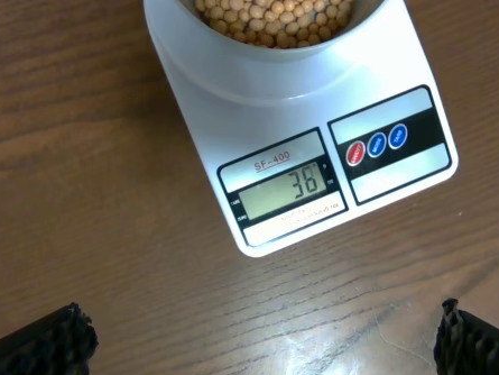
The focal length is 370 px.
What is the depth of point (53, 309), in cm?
23.6
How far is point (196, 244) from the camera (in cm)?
24.0
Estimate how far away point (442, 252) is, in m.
0.246
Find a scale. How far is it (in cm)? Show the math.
Location: (316, 121)
Edges: (190, 134), (419, 41)
Apparent size = sqrt((419 - 190)^2 + (134 - 41)^2) = 247 px
Real size: about 15.1 cm
Distance from the camera = focal length * real size / apparent size = 370 * 15.1 / 247 = 22.6 cm
